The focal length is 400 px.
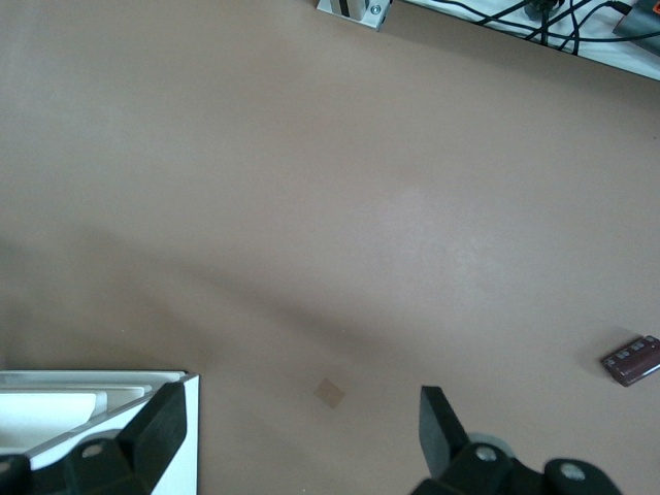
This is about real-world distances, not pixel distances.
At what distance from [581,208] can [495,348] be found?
6.97 inches

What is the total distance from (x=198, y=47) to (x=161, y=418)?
507 millimetres

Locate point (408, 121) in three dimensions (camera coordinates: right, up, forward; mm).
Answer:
(89, 149, 463)

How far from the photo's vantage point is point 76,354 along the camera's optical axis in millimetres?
507

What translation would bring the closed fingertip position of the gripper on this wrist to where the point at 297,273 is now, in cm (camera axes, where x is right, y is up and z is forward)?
(-3.1, 3.1, 30.8)

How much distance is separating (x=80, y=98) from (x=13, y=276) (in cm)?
25.5

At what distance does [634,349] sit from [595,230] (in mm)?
125

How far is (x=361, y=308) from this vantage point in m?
0.458

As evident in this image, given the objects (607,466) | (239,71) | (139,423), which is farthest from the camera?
(239,71)

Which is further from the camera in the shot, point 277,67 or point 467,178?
point 277,67

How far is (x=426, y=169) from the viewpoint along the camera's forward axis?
1.497 ft

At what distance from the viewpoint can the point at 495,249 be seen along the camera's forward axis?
0.440 meters

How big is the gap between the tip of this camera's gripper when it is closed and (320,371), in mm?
308

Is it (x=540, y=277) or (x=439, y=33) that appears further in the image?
(x=439, y=33)

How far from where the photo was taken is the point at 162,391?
140 mm

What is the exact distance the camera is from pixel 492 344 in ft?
1.424

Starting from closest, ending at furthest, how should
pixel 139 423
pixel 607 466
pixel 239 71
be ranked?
1. pixel 139 423
2. pixel 607 466
3. pixel 239 71

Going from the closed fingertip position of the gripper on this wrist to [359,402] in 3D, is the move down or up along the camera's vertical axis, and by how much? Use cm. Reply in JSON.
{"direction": "down", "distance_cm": 11.5}

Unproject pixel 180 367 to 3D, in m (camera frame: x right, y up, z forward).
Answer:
(-0.185, -0.145, 0.486)

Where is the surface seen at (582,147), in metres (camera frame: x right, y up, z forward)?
(0.273, 0.111, 0.432)

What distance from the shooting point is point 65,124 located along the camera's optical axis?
53.1cm

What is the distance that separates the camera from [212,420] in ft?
1.560

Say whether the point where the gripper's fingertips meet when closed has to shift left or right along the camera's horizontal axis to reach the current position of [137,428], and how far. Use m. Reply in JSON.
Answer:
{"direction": "left", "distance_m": 0.047}

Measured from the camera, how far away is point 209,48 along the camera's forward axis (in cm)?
50.6

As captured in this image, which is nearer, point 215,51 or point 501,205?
point 501,205

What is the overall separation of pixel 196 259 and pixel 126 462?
1.319 feet

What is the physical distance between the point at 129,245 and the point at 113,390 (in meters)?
0.190
